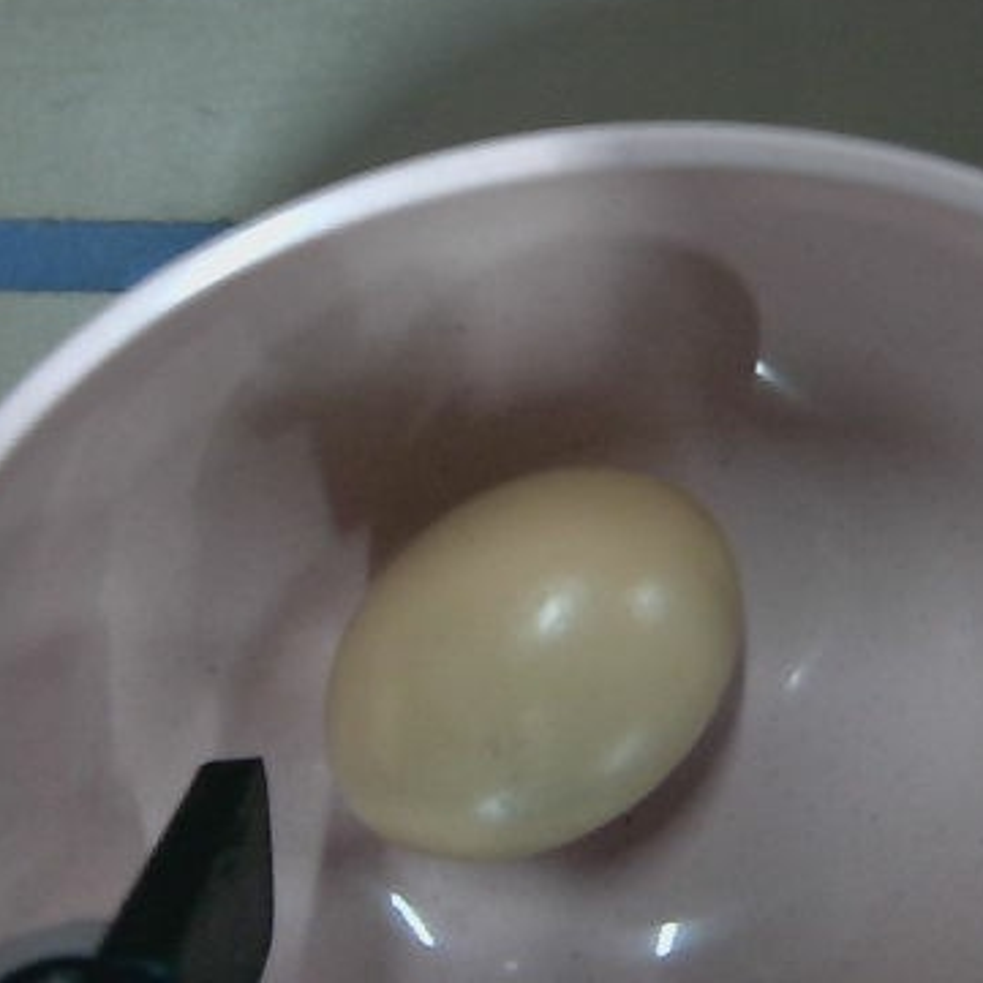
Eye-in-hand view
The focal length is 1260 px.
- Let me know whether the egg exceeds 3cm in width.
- yes
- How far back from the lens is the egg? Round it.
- approx. 15cm
